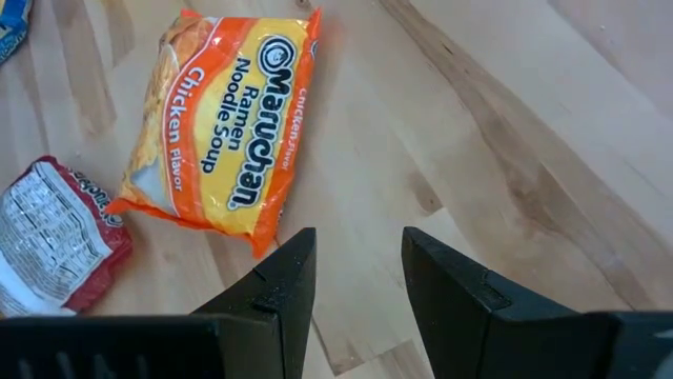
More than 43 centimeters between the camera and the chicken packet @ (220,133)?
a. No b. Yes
a. No
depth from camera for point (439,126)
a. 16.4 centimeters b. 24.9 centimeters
a. 16.4 centimeters
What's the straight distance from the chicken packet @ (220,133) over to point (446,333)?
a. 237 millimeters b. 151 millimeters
b. 151 millimeters
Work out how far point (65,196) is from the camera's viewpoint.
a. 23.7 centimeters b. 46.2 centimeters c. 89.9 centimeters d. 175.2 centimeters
a. 23.7 centimeters
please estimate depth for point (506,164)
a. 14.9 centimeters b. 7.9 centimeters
a. 14.9 centimeters
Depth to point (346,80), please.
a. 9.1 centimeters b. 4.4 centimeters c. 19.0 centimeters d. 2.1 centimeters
c. 19.0 centimeters
